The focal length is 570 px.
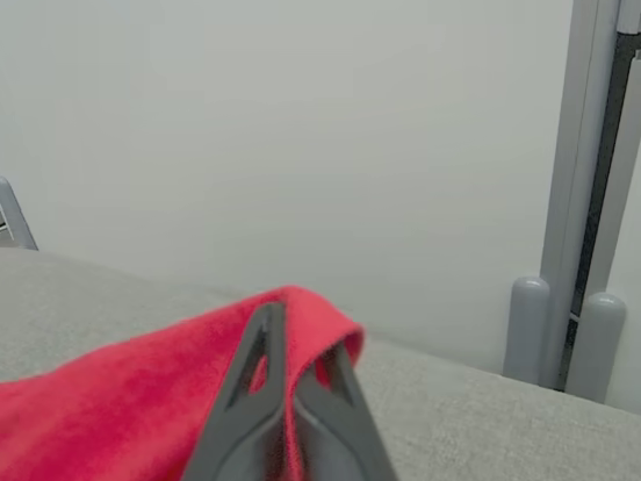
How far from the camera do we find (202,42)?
2.200 feet

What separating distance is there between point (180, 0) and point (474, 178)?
38.4 centimetres

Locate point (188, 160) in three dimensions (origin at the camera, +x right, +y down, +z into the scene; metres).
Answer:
(-0.182, -0.108, 0.777)

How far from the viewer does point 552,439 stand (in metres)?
0.286

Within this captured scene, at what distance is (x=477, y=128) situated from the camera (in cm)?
56.4

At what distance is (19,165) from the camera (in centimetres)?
99.1

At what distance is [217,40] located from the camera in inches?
25.95

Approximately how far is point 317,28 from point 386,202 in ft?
0.652

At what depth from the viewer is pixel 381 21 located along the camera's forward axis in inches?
22.01

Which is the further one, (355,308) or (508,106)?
(355,308)

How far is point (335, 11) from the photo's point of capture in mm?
576

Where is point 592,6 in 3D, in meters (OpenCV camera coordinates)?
(0.213, -0.184, 0.473)

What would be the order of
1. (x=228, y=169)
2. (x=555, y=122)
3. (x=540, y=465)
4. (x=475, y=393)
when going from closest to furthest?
(x=540, y=465)
(x=475, y=393)
(x=555, y=122)
(x=228, y=169)

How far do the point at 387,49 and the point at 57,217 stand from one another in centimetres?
72.3

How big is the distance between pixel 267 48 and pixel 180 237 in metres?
0.350

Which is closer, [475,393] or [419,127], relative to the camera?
[475,393]

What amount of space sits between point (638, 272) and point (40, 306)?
525 millimetres

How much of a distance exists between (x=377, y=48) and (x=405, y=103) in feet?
0.199

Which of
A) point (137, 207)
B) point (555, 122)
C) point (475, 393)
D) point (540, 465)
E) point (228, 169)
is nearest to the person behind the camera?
point (540, 465)

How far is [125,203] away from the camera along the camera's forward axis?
2.928 ft

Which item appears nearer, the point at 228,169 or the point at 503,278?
the point at 503,278

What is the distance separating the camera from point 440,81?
55.9cm

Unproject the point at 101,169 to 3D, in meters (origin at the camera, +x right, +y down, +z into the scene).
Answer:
(-0.345, -0.112, 0.880)
